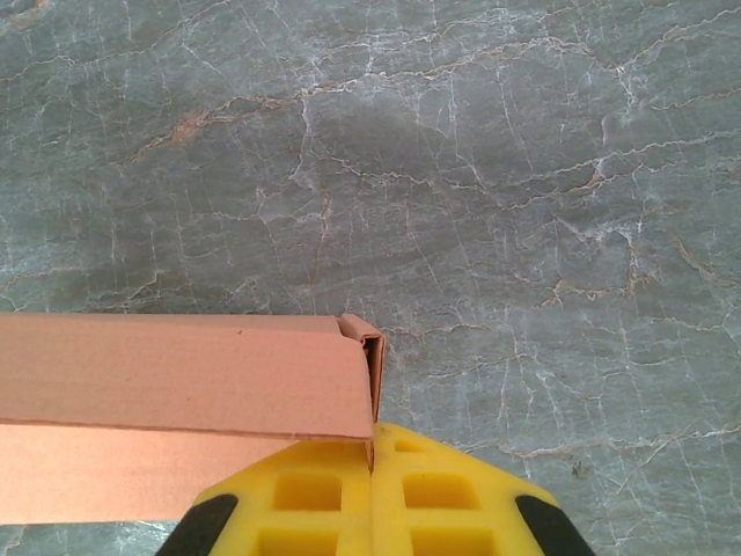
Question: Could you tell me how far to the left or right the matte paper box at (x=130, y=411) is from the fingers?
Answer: 4.1 cm to the left

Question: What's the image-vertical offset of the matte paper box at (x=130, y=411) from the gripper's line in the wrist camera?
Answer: 1.9 cm up

